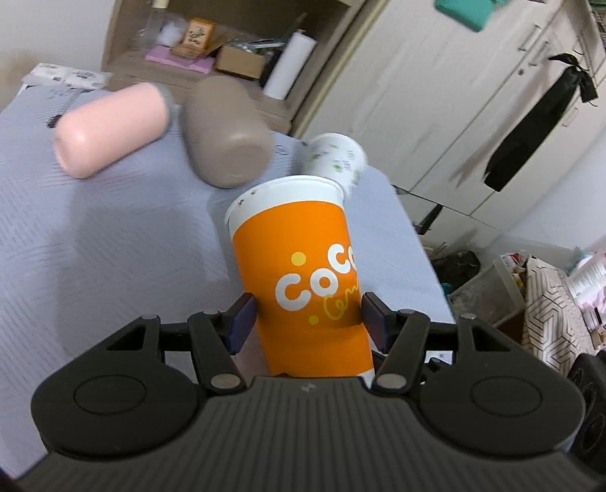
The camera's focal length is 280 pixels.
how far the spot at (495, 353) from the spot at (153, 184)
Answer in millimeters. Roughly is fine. ~262 millimeters.
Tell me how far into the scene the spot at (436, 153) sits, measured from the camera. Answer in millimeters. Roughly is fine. ~693 millimeters.
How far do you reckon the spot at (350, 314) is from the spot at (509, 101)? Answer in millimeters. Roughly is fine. ~788 millimeters.
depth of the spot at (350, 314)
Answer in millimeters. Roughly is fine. ~139 millimeters.
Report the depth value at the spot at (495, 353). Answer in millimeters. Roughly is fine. ~61 millimeters.
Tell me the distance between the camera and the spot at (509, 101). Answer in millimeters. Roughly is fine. ~559 millimeters.
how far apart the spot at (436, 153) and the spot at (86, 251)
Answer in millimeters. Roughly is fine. ~777 millimeters.
